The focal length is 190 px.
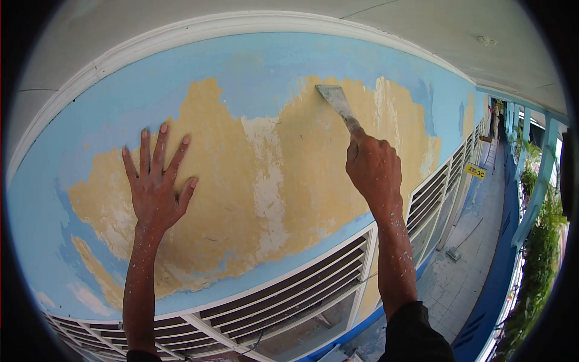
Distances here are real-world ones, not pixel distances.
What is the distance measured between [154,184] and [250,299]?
0.472m

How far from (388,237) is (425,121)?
69.9 cm

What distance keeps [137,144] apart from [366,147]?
37.1cm

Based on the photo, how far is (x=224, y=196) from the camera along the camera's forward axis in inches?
13.37

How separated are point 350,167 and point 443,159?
118.8 centimetres

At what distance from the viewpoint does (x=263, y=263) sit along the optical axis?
447 millimetres

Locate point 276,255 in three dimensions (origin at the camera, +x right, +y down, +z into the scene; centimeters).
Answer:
(-3.9, 21.1, 45.5)

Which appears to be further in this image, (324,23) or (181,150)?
(324,23)

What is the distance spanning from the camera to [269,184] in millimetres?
378

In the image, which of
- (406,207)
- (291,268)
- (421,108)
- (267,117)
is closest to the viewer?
(267,117)

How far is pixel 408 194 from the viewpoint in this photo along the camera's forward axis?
73.1 cm

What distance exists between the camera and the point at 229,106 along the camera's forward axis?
0.960 ft

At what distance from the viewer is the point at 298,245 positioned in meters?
0.480

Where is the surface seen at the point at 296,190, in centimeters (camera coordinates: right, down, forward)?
(1.0, 3.5, 41.6)

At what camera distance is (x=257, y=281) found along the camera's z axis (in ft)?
1.523

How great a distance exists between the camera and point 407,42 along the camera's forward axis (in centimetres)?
41.6

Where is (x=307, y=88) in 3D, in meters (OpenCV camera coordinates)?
(0.031, -0.177, 0.348)

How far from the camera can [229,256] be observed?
0.390 m

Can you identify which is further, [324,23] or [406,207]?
[406,207]

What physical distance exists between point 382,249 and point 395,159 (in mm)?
149

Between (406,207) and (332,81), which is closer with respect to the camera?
(332,81)

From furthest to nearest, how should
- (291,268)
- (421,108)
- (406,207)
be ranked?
1. (406,207)
2. (421,108)
3. (291,268)

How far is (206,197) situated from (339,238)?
16.68 inches
